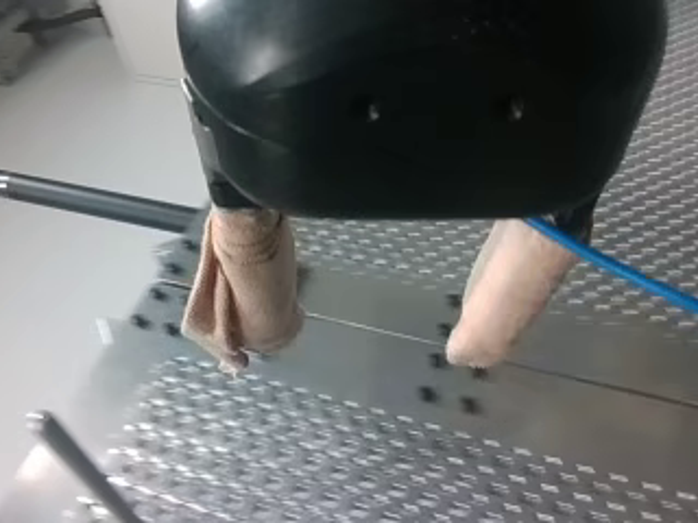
Is point (29, 345) less than 44 in out from the lens? No
Quick one: depth of point (688, 92), in inches? 27.6 in
Could you figure out which of point (570, 497) and point (147, 356) is farther away? Point (147, 356)
What depth does the camera see point (123, 131) at, in inches? 73.7 in
How much distance lies between point (57, 70) and point (570, 497), point to point, in inches? 84.7 in
Which sits in front relative to the camera, point (114, 386) or point (57, 70)? Point (114, 386)
Checking: how far is point (114, 386) from point (29, 345), in inches? 42.8 in
